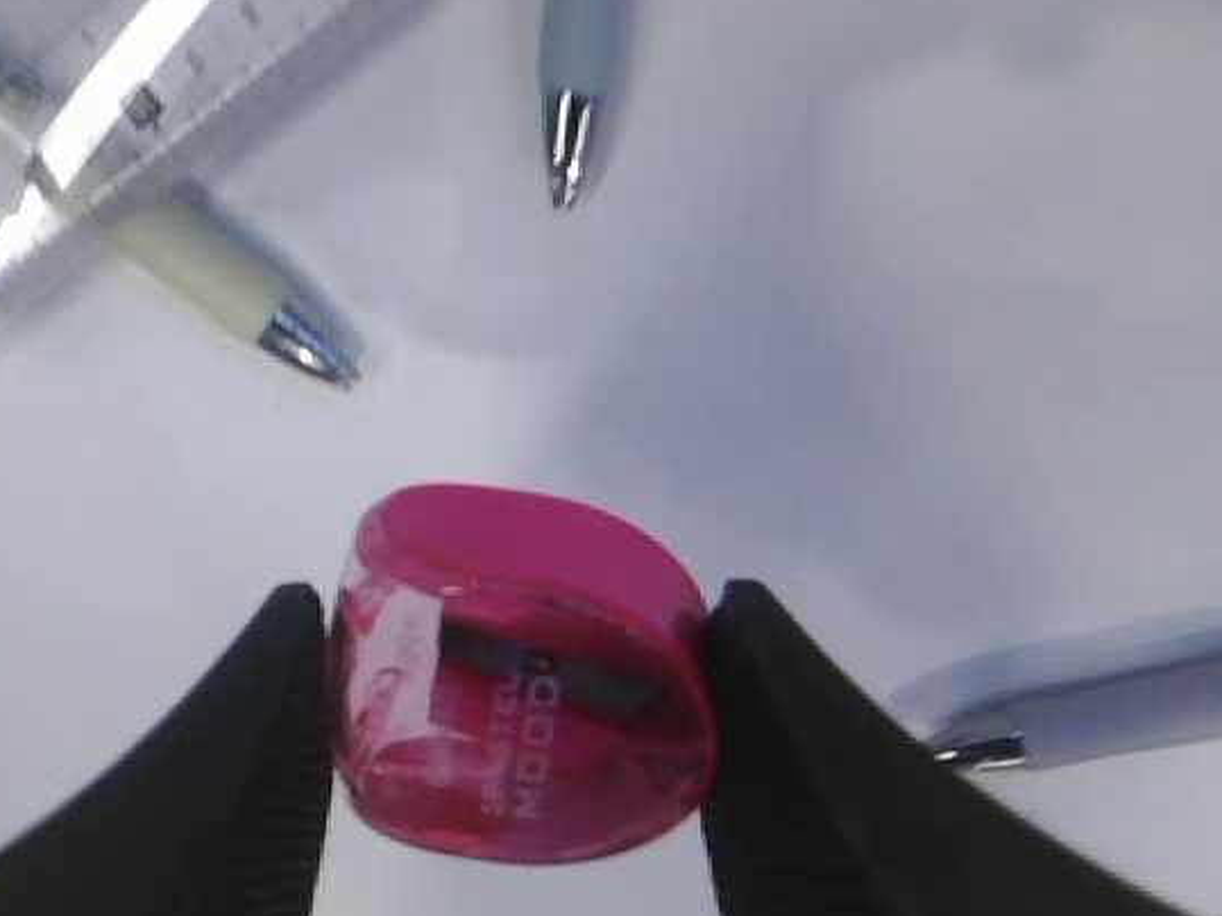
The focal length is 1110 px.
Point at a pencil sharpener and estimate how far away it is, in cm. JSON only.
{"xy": [524, 715], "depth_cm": 10.6}
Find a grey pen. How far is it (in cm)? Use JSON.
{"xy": [574, 23], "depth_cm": 15.1}
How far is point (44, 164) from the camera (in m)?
0.162
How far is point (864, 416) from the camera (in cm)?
17.8
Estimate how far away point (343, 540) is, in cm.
19.1
